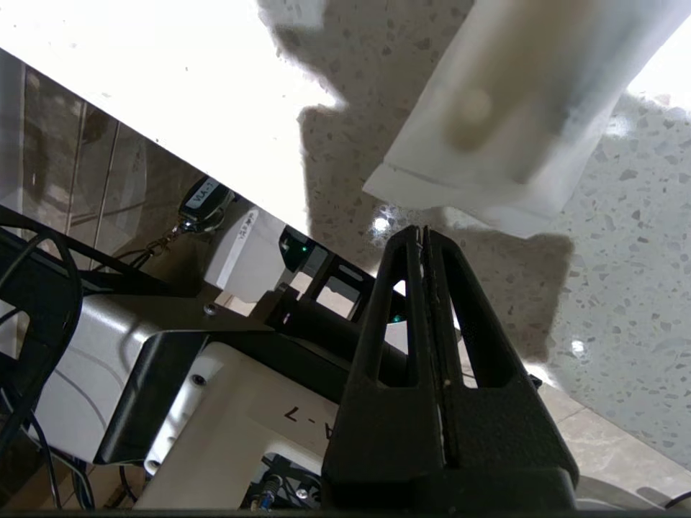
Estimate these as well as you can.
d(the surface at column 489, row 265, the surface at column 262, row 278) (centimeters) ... 95
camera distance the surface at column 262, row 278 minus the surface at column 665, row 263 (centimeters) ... 94
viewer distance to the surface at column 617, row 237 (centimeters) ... 15
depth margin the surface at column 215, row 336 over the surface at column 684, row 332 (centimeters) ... 19
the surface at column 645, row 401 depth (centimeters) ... 18
